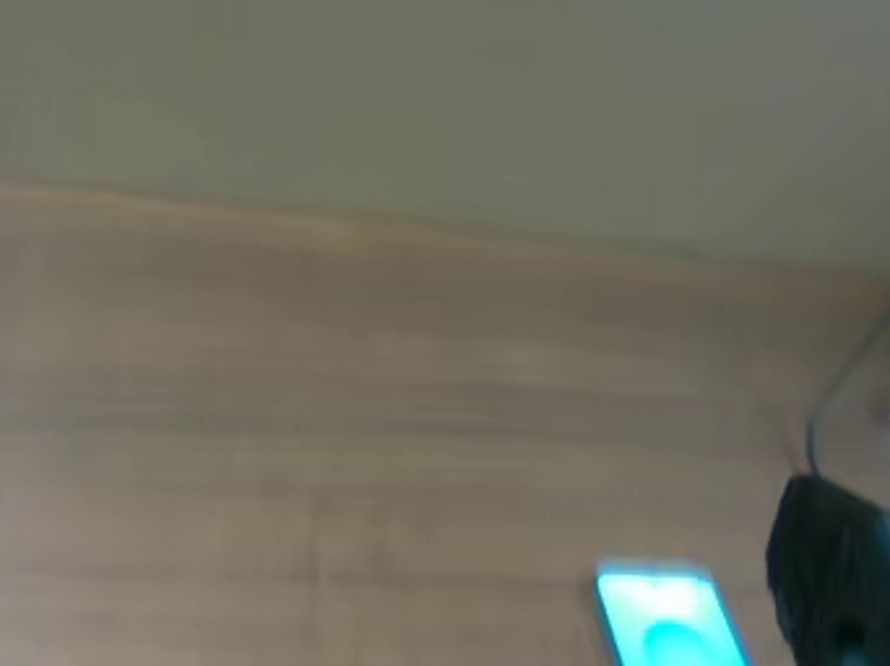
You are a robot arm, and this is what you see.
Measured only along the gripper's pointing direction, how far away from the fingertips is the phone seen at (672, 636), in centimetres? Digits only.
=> 21.4
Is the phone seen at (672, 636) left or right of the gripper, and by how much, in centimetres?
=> right by 15.3
